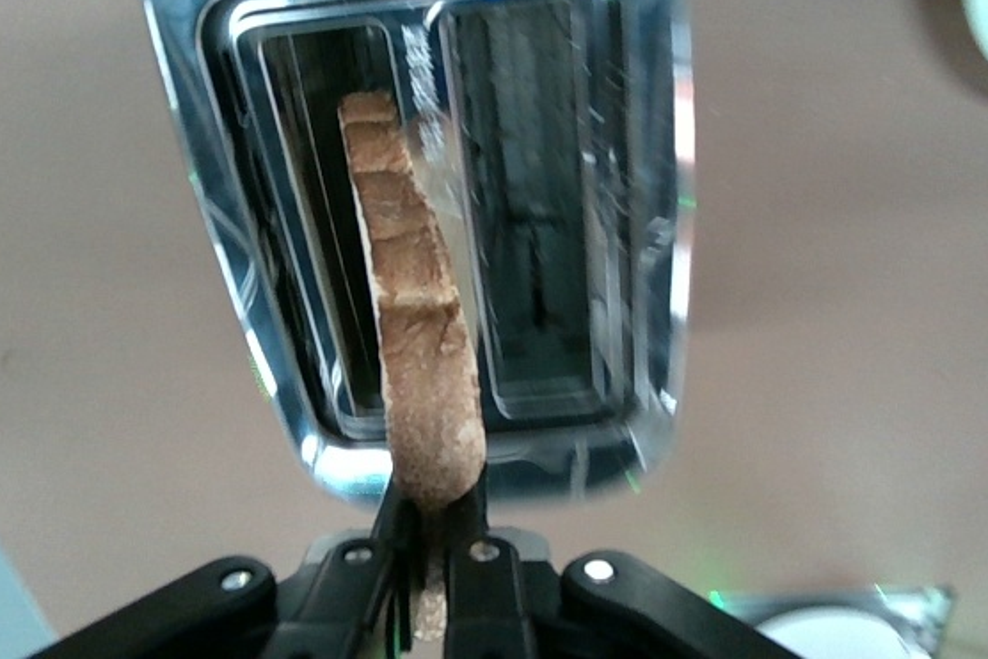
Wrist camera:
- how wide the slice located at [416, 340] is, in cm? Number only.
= 1.8
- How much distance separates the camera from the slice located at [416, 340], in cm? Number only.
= 14.5
